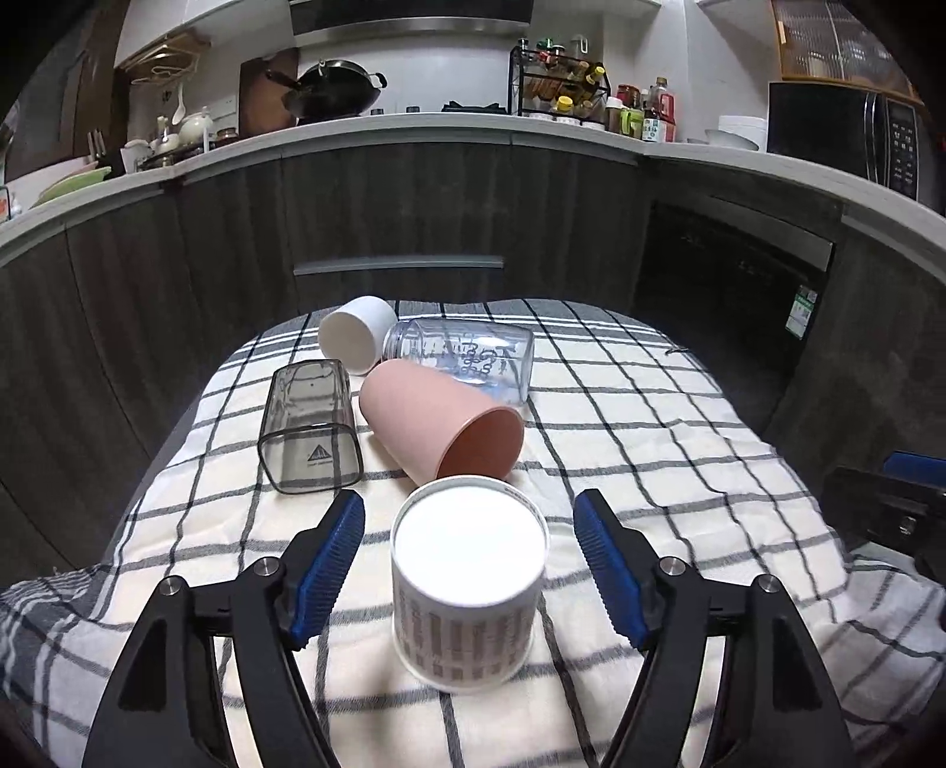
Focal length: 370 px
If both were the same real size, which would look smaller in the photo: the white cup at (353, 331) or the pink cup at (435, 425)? the white cup
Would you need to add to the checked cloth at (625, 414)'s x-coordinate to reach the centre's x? no
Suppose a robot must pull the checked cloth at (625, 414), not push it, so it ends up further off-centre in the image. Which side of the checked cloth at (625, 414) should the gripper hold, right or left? right
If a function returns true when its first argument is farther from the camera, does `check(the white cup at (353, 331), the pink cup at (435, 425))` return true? yes
